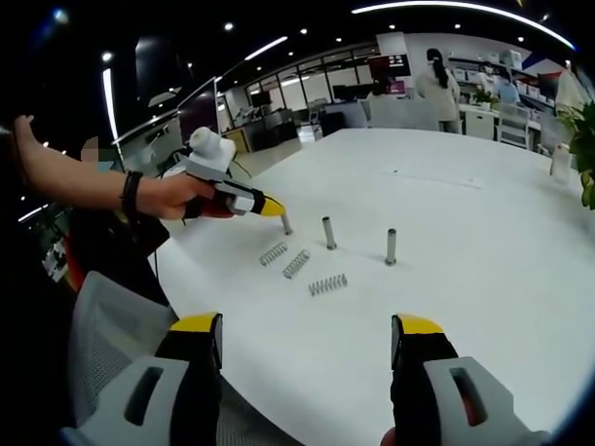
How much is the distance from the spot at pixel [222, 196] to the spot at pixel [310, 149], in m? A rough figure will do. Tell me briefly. approx 0.69 metres
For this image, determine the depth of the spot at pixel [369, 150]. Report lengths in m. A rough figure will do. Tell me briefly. Roughly 0.71 metres from the viewpoint.
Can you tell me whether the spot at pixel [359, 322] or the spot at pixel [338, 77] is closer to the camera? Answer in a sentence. The spot at pixel [359, 322] is nearer the lens.
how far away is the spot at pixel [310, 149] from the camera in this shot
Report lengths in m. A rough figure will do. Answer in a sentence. I'd estimate 0.91 metres.
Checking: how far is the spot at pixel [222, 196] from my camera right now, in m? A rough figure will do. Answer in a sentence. The depth is 0.31 metres.
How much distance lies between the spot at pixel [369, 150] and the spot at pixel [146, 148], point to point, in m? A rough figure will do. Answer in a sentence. That's roughly 5.94 metres.
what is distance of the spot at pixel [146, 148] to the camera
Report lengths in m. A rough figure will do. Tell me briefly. Roughly 4.27 metres.
